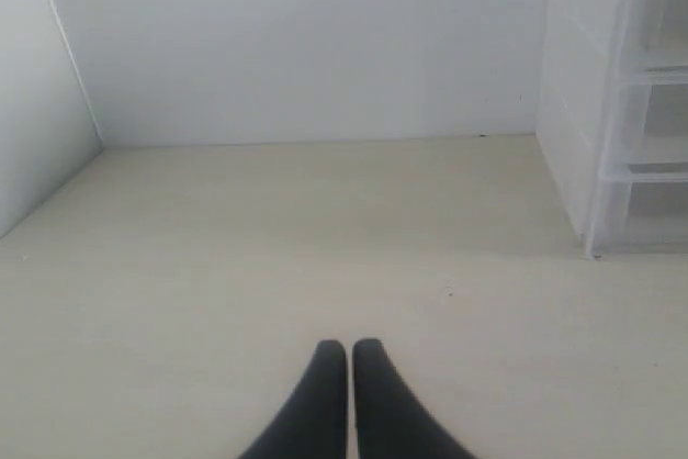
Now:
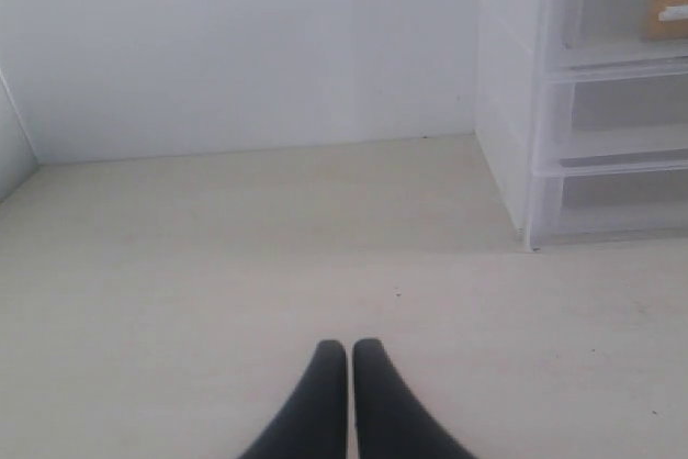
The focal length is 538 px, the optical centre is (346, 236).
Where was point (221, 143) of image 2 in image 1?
[277, 133]
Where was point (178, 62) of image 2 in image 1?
[240, 52]
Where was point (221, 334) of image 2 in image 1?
[272, 321]
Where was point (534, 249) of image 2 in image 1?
[596, 256]
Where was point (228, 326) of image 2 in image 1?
[279, 314]
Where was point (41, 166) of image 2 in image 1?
[105, 149]
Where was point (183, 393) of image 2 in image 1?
[235, 377]
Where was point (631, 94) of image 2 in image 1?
out of view
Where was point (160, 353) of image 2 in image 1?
[214, 336]
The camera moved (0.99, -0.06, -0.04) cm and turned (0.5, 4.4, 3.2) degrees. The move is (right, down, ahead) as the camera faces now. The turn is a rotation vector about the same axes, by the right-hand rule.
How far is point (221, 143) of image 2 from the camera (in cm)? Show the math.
Match in image 1: (277, 133)
Lens distortion: small
Without the rotation = (277, 133) rotated by (-0.5, -4.4, -3.2) degrees = (229, 142)
Parallax in x = 229 - 221 = 8 px, too small to triangulate
Depth by eye ≈ 69.8 cm
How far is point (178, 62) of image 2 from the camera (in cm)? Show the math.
Match in image 1: (240, 52)
Lens distortion: small
Without the rotation = (240, 52) rotated by (-0.5, -4.4, -3.2) degrees = (186, 61)
Parallax in x = 186 - 178 = 8 px, too small to triangulate
Depth by eye ≈ 64.4 cm
